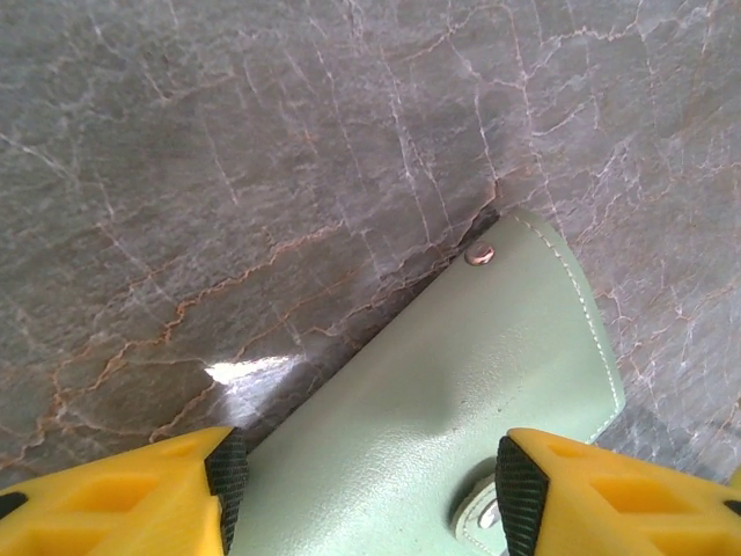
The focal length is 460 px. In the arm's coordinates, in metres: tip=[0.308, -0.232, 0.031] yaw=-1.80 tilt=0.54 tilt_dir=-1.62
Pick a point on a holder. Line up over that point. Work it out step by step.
Holder: pixel (440, 395)
Going straight down, the gripper lands at: (364, 440)
Gap right in the image ≈ 0.018 m
Gap up in the image ≈ 0.006 m
Image right, in the arm's axes = (cos(yaw), sin(yaw)) = (cos(-1.80), sin(-1.80)) = (-0.227, -0.974)
Image up, in the arm's axes = (-sin(yaw), cos(yaw)) = (0.974, -0.227)
Move = gap right * image right + gap up * image up = 0.018 * (-0.227, -0.974) + 0.006 * (0.974, -0.227) = (0.002, -0.019) m
Goal = tip + move = (0.308, -0.232) + (0.002, -0.019) = (0.310, -0.251) m
Distance to move = sqrt(0.002^2 + (-0.019)^2) = 0.019 m
Already lined up (within 0.02 m)? 0.019 < 0.02, so yes
